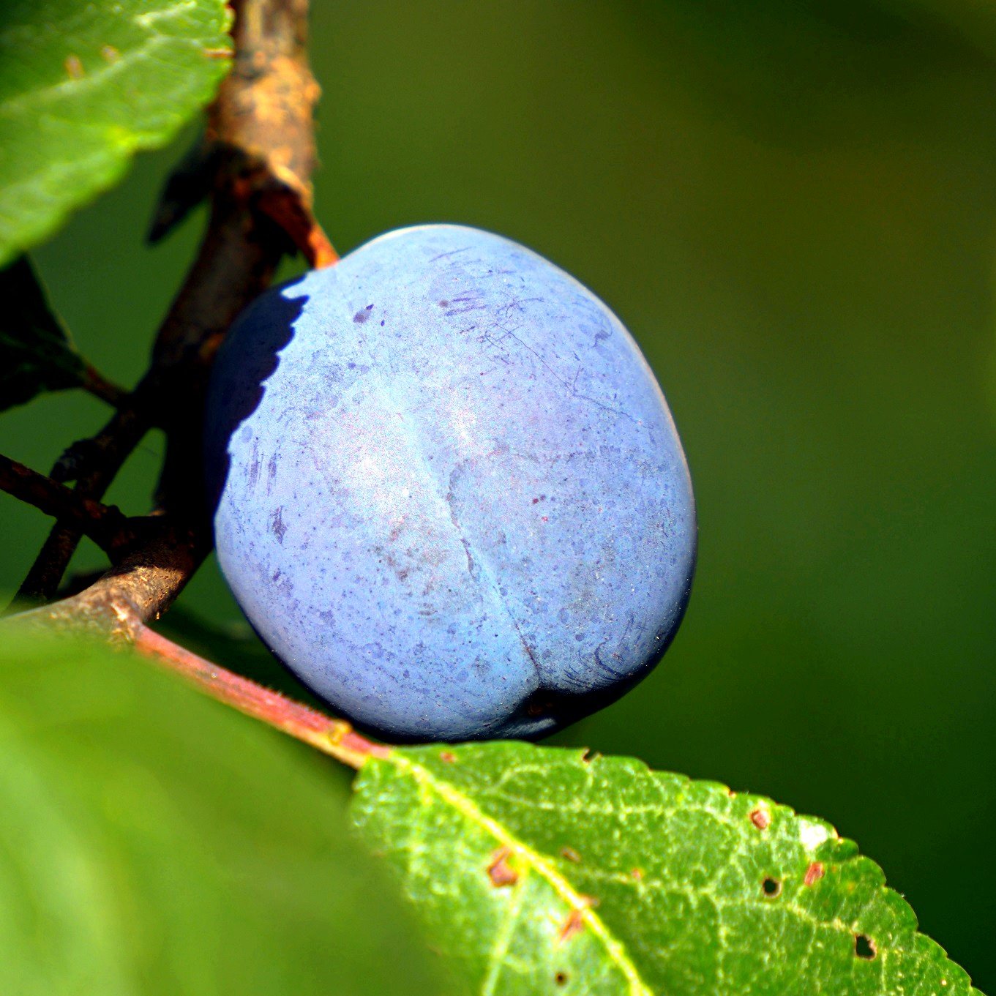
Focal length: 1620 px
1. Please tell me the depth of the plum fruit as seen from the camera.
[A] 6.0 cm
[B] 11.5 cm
B
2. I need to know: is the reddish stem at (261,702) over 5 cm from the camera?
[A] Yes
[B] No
A
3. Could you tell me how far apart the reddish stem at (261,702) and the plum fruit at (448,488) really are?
2.0 cm
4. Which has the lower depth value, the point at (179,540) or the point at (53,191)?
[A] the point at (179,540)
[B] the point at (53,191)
B
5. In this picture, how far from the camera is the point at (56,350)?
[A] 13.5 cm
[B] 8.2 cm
A
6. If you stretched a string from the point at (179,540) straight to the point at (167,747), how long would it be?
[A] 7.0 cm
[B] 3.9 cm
B
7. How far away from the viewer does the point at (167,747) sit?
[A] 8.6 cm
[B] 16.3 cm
A
